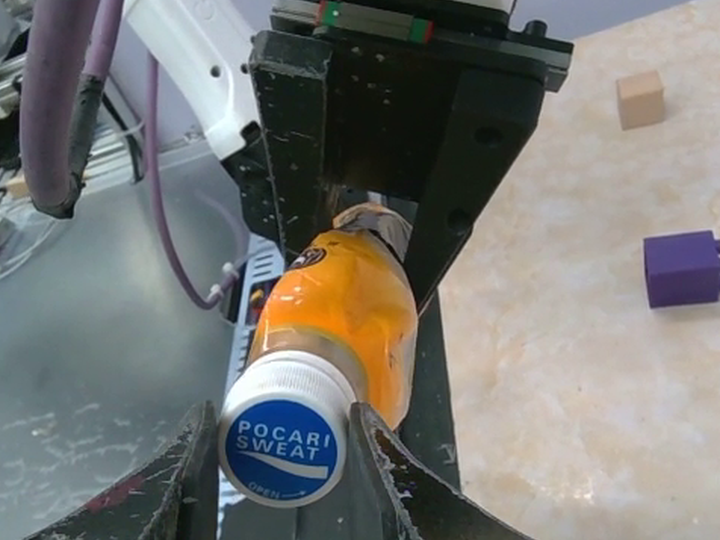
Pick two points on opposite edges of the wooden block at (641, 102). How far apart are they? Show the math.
Actual span: about 3.9 cm
Edges: (637, 75), (645, 124)
Span in pixels = sqrt((645 - 637)^2 + (124 - 75)^2) = 50 px
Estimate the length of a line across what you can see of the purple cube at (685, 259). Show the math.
Actual span: about 4.3 cm
Edges: (682, 233), (690, 303)
Span in pixels = sqrt((690 - 682)^2 + (303 - 233)^2) = 70 px
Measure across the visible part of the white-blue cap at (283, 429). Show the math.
Actual span: about 3.5 cm
Edges: (271, 506), (297, 351)
Span in pixels = sqrt((297 - 271)^2 + (506 - 351)^2) = 157 px
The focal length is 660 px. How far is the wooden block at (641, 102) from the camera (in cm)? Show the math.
Depth = focal length * actual span / span in pixels = 660 * 3.9 / 50 = 51.5 cm
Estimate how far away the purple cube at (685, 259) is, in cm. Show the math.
Depth = focal length * actual span / span in pixels = 660 * 4.3 / 70 = 40.5 cm
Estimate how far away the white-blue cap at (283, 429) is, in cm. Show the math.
Depth = focal length * actual span / span in pixels = 660 * 3.5 / 157 = 14.7 cm
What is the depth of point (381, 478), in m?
0.099
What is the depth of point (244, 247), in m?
0.623
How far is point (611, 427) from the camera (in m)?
0.372
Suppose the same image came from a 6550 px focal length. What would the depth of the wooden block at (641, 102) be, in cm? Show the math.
Depth = focal length * actual span / span in pixels = 6550 * 3.9 / 50 = 510.9 cm
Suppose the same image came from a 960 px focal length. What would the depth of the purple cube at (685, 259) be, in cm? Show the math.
Depth = focal length * actual span / span in pixels = 960 * 4.3 / 70 = 59.0 cm
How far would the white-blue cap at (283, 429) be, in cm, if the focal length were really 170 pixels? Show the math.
Depth = focal length * actual span / span in pixels = 170 * 3.5 / 157 = 3.8 cm
